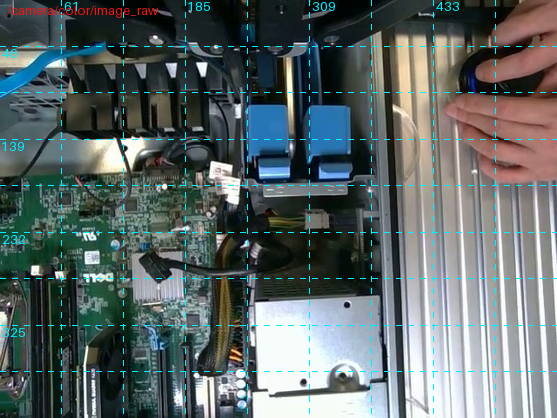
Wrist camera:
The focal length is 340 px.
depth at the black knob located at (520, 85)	29 cm
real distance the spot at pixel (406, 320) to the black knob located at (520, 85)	24 cm
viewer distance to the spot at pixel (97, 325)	29 cm
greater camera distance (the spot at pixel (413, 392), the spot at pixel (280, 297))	the spot at pixel (413, 392)
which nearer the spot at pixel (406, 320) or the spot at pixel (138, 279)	the spot at pixel (138, 279)
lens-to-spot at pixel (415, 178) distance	34 cm
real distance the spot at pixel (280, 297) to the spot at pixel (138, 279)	17 cm
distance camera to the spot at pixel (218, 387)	30 cm
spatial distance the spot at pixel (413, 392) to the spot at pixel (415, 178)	22 cm
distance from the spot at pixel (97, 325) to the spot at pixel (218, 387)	12 cm
